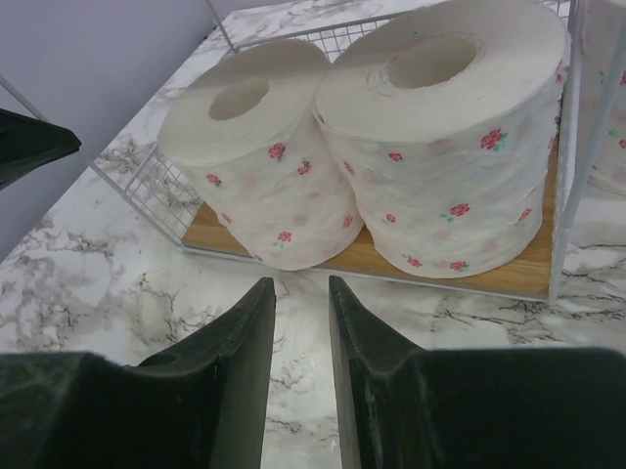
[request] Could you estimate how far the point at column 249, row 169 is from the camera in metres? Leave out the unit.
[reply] 0.202
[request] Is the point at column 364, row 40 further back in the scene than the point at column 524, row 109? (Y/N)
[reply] Y.
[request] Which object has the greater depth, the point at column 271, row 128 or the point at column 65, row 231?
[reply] point at column 65, row 231
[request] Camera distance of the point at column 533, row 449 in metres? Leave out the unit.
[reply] 0.029
